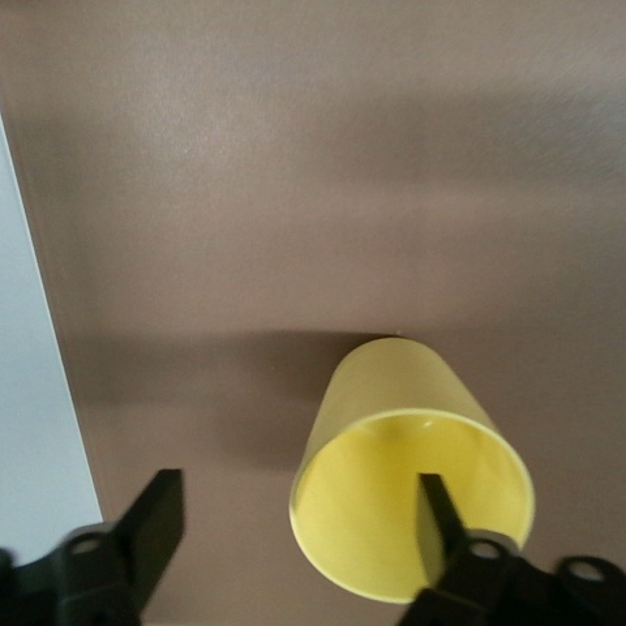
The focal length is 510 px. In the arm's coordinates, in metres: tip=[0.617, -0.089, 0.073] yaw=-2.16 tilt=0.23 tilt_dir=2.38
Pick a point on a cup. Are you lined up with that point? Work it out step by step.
Cup: at (355, 507)
Where the gripper would land: (299, 509)
Gap right in the picture ≈ 0.018 m
Gap up in the picture ≈ -0.022 m
Picture right, in the arm's axes = (cos(yaw), sin(yaw)) = (cos(-2.16), sin(-2.16)) = (-0.556, -0.831)
Picture up, in the arm's axes = (-sin(yaw), cos(yaw)) = (0.831, -0.556)
Move = gap right * picture right + gap up * picture up = 0.018 * (-0.556, -0.831) + (-0.022) * (0.831, -0.556) = (-0.028, -0.003) m
Target = tip + move = (0.617, -0.089) + (-0.028, -0.003) = (0.589, -0.092) m
Distance to move = sqrt((-0.028)^2 + (-0.003)^2) = 0.028 m
Lined up (within 0.02 m)? 0.028 >= 0.02, so no
